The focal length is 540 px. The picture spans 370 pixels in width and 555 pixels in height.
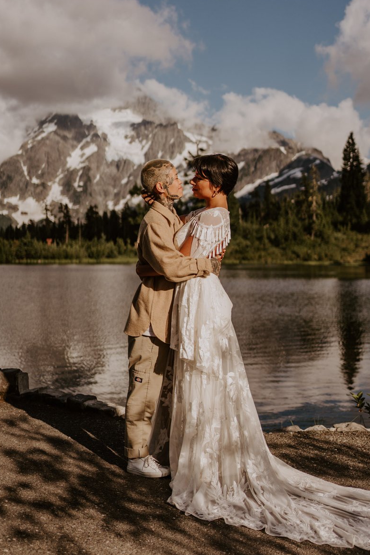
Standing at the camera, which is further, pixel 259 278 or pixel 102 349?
pixel 259 278

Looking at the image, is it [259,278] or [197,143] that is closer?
[197,143]

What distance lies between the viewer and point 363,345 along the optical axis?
1694 cm

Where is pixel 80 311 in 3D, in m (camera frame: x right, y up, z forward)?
(-4.90, -1.56, 25.44)

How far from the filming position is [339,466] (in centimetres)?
513

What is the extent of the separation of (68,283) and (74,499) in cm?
3838

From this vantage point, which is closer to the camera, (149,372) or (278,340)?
(149,372)

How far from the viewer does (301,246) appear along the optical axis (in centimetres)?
7055

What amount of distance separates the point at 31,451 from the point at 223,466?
215 cm

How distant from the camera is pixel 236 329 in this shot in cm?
1955

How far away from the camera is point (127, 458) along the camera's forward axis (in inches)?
209

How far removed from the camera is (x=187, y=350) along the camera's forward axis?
4.53 m

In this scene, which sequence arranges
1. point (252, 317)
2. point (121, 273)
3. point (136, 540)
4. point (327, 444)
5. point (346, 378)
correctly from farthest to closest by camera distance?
point (121, 273) > point (252, 317) > point (346, 378) > point (327, 444) > point (136, 540)

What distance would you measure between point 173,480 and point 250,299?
24528mm

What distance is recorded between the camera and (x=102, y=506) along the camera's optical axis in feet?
14.0

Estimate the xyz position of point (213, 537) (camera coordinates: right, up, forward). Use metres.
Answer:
(0.19, -1.77, 3.76)

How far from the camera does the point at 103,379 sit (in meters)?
12.9

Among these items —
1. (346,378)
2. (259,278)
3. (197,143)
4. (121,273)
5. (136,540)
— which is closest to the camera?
(136,540)

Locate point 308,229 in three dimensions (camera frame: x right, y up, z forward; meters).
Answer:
(17.69, 6.96, 76.59)

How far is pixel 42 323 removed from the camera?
2186 cm

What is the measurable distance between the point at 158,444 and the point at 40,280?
136ft

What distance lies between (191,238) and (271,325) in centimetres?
1652

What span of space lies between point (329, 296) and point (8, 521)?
28.1 m
